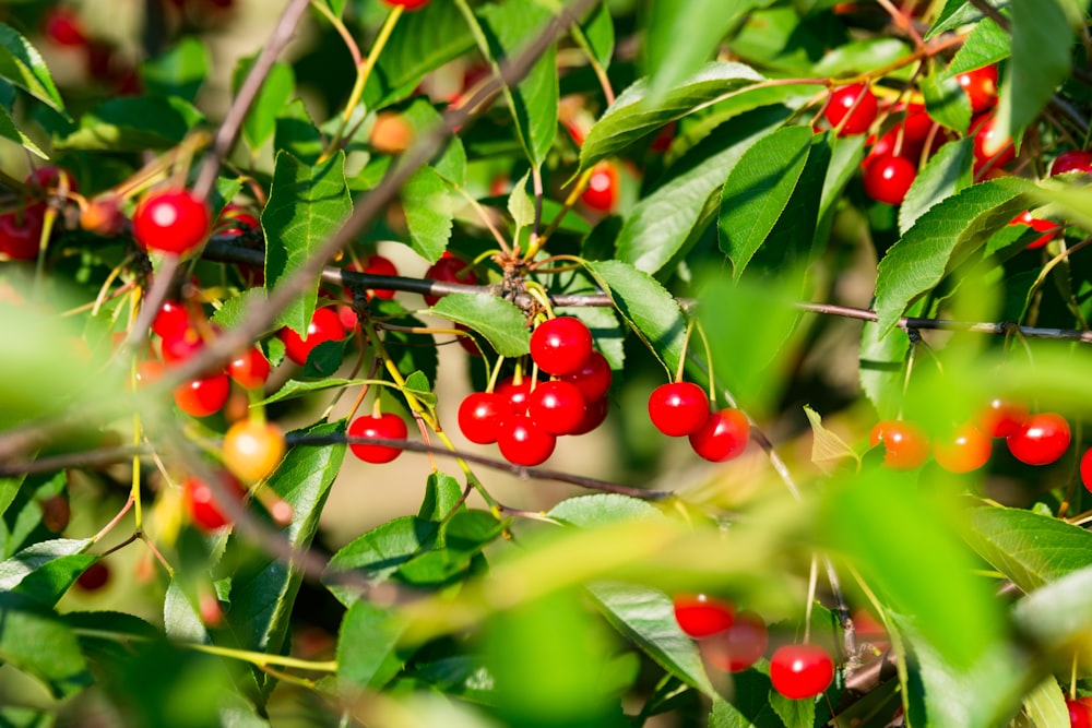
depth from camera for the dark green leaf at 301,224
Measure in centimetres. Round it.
Approximately 38 centimetres
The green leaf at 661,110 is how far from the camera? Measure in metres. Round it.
Approximately 0.41 metres
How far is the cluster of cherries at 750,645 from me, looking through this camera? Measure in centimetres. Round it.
Approximately 38 centimetres
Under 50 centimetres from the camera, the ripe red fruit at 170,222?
Yes
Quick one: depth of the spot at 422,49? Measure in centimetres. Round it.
Approximately 48 centimetres
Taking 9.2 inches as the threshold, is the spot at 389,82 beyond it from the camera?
Yes
